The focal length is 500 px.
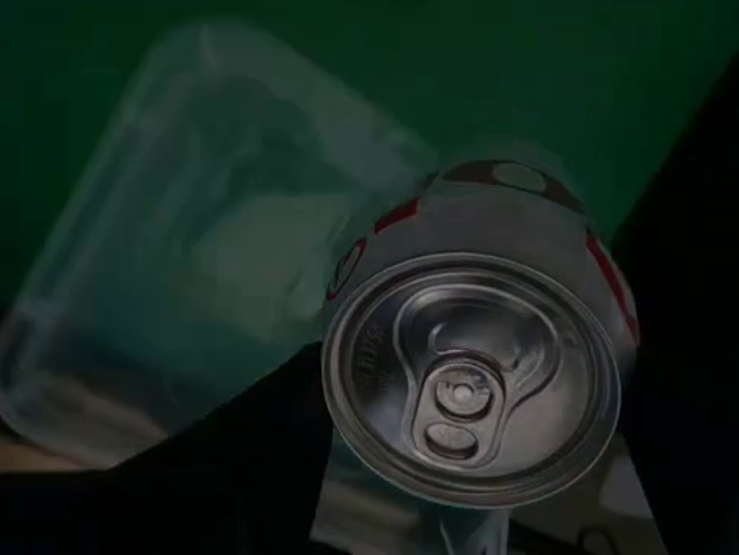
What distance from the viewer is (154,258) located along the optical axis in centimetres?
35.8

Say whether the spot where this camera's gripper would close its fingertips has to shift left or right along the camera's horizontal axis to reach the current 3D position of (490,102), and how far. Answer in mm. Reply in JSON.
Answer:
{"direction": "right", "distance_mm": 70}

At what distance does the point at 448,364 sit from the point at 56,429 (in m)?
0.383

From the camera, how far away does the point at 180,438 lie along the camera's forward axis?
0.068 m

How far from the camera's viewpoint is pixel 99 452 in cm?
38.8

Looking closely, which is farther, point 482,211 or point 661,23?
point 661,23

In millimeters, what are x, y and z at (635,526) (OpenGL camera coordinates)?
(294, -275, -518)

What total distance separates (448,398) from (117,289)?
32.6 cm

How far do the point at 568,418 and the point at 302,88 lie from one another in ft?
1.009

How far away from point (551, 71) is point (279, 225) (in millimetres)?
237

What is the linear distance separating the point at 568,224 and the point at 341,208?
0.932 feet

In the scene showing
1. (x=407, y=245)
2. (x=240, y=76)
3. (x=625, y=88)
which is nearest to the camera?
(x=407, y=245)

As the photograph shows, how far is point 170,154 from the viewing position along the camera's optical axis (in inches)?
13.45

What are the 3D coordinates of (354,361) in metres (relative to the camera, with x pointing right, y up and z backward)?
(-0.003, -0.016, -0.097)

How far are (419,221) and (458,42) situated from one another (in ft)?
1.015

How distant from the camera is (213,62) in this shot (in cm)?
33.0

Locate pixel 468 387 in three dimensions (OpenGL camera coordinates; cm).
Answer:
(1.9, -2.1, -9.2)

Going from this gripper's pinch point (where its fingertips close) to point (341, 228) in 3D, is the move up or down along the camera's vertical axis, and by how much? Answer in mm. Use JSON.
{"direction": "up", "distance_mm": 56}

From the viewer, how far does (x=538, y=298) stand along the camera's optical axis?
8.5 centimetres

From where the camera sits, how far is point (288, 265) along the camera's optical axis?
37.6cm

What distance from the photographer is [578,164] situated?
39.8cm

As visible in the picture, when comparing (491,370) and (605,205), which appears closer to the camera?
(491,370)

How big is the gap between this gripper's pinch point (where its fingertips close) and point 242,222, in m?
0.283

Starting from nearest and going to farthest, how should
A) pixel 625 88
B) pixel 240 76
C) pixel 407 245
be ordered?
pixel 407 245
pixel 240 76
pixel 625 88

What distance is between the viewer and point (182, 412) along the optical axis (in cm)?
39.1

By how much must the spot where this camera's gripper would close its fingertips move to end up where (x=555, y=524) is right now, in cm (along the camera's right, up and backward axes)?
(17.6, -24.3, -40.0)
